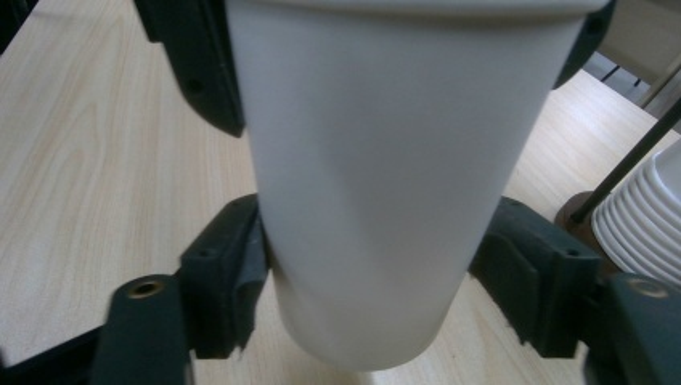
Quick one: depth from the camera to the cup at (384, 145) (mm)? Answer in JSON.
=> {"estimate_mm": 50}
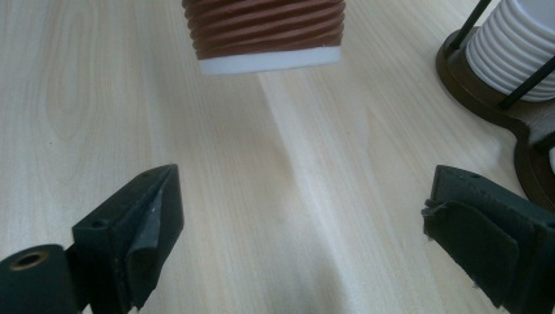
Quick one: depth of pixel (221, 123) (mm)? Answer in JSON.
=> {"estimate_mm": 189}
